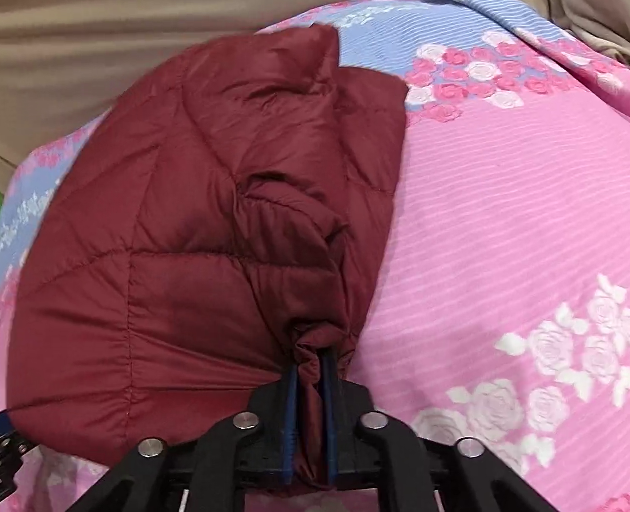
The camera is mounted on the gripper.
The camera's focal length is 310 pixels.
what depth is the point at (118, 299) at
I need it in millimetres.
130 millimetres.

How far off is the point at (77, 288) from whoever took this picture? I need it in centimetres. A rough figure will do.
13 centimetres.

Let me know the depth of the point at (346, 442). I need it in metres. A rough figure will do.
0.07 metres.

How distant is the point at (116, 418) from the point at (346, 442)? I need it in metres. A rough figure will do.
0.11 metres.

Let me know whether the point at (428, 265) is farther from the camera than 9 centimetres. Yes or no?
Yes.

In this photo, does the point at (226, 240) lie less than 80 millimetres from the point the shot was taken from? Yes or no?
No.

